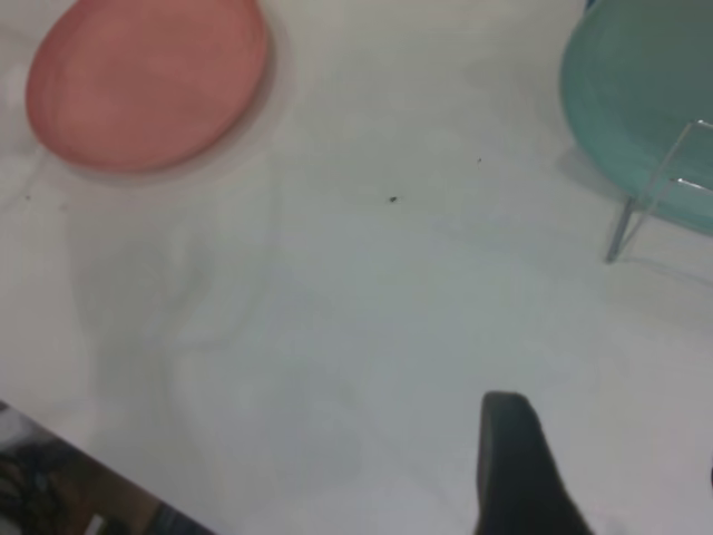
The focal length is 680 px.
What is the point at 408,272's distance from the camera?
45.0 cm

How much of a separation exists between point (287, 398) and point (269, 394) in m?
0.013

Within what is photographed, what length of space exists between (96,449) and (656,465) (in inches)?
13.33

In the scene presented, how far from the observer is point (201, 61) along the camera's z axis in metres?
0.553

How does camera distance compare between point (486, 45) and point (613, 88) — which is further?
point (486, 45)

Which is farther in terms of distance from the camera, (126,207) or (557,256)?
(126,207)

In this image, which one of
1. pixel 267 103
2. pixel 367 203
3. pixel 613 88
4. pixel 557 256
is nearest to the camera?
pixel 613 88

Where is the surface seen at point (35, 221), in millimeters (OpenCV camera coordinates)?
(-243, -40, 526)

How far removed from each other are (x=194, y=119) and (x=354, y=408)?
262mm

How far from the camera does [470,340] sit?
423 millimetres

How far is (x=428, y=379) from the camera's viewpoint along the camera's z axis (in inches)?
16.47

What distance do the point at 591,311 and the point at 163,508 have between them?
0.307 m

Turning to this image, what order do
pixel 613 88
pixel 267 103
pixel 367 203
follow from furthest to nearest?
pixel 267 103
pixel 367 203
pixel 613 88

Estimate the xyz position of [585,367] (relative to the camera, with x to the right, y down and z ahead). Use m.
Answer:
(0.139, 0.056, 0.403)

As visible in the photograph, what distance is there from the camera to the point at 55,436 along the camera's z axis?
1.521 ft

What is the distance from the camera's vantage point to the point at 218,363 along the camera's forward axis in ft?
1.474

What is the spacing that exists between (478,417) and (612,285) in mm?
117

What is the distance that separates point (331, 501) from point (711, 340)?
0.240 meters

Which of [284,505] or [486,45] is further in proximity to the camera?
[486,45]

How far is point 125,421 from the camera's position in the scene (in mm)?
445

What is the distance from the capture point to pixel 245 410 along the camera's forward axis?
17.03 inches

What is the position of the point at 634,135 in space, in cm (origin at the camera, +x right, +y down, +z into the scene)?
(16.9, -8.2, 40.7)

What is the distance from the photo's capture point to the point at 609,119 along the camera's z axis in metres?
0.402
